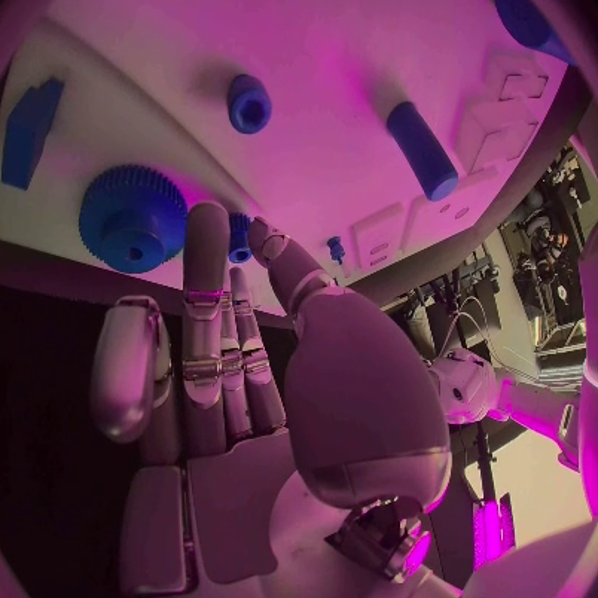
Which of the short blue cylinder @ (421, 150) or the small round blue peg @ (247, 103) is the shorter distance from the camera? The small round blue peg
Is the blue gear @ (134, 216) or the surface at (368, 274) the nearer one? The blue gear @ (134, 216)
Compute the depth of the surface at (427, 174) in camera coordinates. 67 millimetres
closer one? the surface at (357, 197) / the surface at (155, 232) The surface at (155, 232)
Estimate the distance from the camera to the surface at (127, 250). 77 millimetres
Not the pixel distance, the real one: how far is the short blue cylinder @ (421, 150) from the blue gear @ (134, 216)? 127 millimetres
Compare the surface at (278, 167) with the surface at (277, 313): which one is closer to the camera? The surface at (278, 167)
